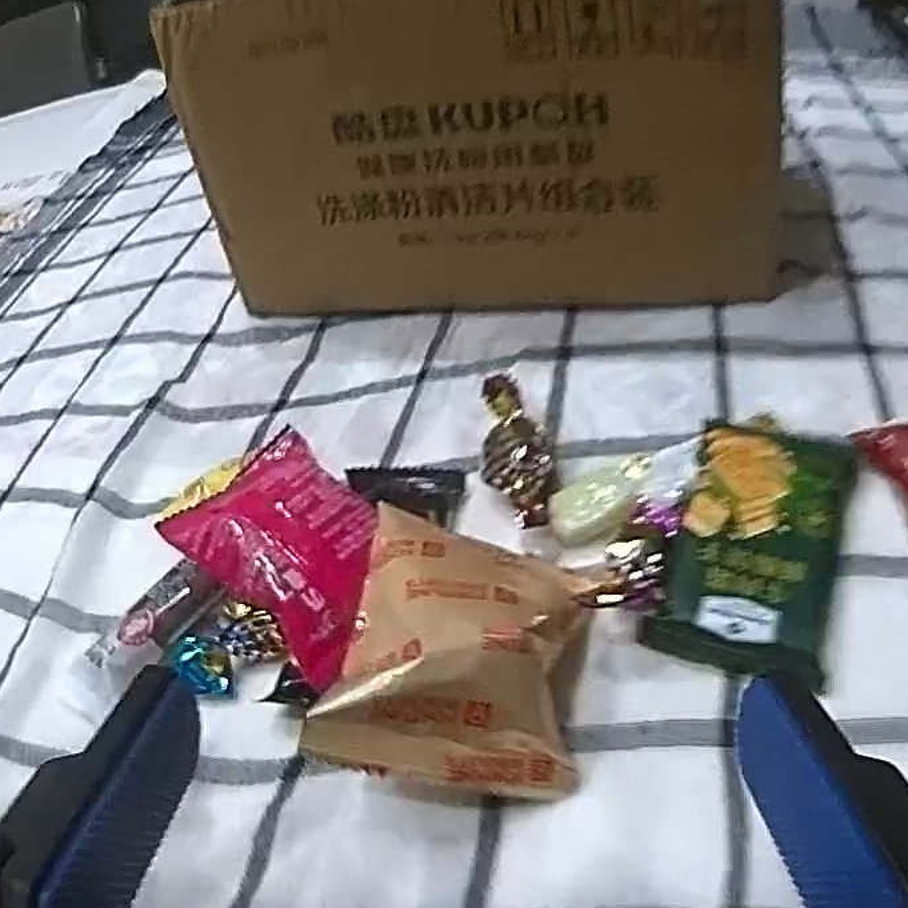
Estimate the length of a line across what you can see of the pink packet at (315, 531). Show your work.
Real size ≈ 4.4 cm
Edge pixels: (247, 601), (355, 492)
Apparent size = √((355 − 247)² + (601 − 492)²) = 153 px
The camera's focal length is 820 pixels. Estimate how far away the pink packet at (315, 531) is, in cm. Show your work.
Depth = focal length × real size ÷ apparent size = 820 × 4.4 ÷ 153 = 23.6 cm
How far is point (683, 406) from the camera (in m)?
0.285
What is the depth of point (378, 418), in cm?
30.6
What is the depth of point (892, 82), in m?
0.482
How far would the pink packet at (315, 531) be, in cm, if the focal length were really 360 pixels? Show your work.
Depth = focal length × real size ÷ apparent size = 360 × 4.4 ÷ 153 = 10.4 cm
